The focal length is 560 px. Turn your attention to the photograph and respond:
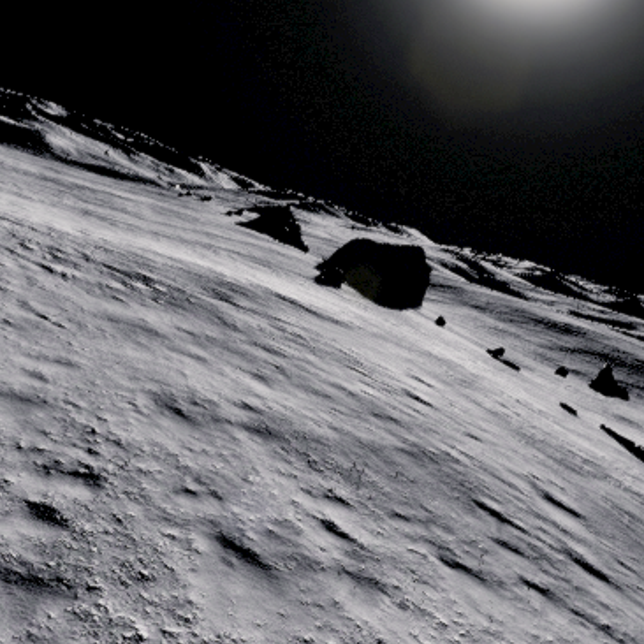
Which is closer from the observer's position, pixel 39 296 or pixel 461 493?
pixel 461 493

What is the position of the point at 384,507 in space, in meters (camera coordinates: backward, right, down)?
(-10.07, 1.15, 3.46)

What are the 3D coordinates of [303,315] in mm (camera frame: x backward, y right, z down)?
(-25563, -837, -140)

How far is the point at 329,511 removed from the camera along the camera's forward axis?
897 centimetres

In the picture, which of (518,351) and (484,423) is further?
(518,351)

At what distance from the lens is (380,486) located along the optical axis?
35.5 feet

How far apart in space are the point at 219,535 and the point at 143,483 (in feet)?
4.61

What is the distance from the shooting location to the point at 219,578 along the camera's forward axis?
635 centimetres

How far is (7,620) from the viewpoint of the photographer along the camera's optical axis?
478 cm

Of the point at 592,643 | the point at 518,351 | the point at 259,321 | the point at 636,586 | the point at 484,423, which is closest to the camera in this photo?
the point at 592,643

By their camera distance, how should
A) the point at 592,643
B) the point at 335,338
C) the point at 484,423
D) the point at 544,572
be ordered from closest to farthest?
the point at 592,643, the point at 544,572, the point at 484,423, the point at 335,338

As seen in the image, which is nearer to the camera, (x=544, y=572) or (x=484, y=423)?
(x=544, y=572)

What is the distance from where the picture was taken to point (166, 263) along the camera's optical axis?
2735 cm

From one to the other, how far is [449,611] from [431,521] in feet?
8.98

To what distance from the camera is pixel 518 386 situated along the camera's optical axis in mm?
36789

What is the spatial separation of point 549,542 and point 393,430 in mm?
4435

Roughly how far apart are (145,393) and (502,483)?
8945 mm

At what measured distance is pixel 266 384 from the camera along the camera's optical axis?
14.2 metres

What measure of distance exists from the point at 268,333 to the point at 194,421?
31.1 feet

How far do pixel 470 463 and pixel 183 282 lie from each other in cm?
1429

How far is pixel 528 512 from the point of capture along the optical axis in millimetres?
12750

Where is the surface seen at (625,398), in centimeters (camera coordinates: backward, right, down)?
(-4005, 2161, 565)

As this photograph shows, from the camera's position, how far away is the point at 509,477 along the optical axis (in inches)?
570
